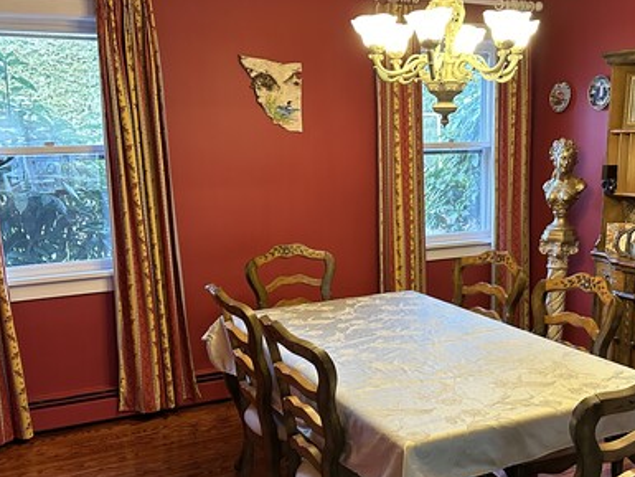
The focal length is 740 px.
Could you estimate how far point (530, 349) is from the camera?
2638mm

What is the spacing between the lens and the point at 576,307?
16.0 feet

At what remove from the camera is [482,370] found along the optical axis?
242 centimetres

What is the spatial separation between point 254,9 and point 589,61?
2.07m

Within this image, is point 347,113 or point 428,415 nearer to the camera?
point 428,415

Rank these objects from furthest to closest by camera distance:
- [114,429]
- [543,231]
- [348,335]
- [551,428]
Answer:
[543,231]
[114,429]
[348,335]
[551,428]

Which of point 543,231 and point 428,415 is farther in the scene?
point 543,231

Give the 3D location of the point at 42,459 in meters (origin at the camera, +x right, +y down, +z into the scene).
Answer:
(-1.35, 1.10, 3.72)

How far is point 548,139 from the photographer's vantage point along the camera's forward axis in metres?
4.99

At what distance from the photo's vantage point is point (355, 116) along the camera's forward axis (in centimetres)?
463

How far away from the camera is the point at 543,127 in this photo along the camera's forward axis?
16.5 feet

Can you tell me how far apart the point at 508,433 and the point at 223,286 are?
2.69 m

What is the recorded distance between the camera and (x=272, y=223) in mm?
4483

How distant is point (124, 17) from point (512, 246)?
2.81 meters

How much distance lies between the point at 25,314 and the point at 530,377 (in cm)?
283

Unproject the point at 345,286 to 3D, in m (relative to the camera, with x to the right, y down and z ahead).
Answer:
(0.18, 0.31, 4.72)

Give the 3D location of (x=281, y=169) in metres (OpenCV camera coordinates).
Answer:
(-0.21, -0.41, 4.48)

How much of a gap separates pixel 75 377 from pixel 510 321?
7.91 ft

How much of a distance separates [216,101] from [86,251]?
1108mm

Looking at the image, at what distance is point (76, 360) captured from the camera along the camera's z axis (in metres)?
4.16

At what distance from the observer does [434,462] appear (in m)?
1.89

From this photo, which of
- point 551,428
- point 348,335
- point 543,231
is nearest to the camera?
point 551,428

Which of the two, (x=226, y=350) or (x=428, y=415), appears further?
(x=226, y=350)
